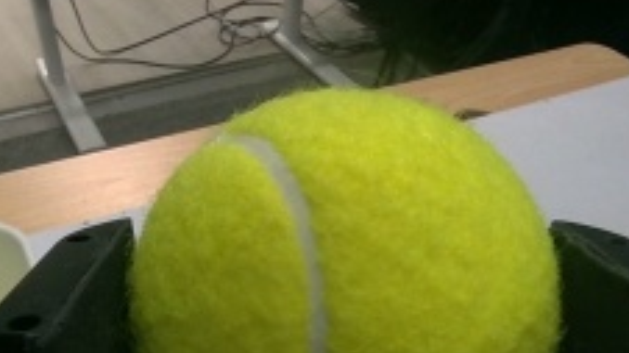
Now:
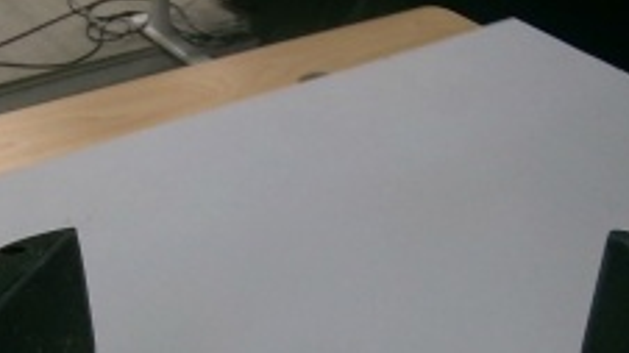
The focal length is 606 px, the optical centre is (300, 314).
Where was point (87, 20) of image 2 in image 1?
[220, 24]
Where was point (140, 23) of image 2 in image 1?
[270, 29]
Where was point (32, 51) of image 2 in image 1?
[167, 51]
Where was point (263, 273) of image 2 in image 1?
hidden
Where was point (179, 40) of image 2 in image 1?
[306, 48]
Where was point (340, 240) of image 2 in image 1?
hidden
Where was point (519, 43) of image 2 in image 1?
out of view
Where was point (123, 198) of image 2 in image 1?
hidden
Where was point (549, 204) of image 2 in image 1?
out of view
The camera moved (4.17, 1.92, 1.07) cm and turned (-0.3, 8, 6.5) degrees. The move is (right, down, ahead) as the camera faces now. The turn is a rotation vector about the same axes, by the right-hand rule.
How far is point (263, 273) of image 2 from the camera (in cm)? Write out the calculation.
Match in image 1: hidden, so can't triangulate
Estimated depth: about 32.6 cm
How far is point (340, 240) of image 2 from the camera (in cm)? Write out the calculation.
Match in image 1: hidden, so can't triangulate
Estimated depth: about 35.4 cm
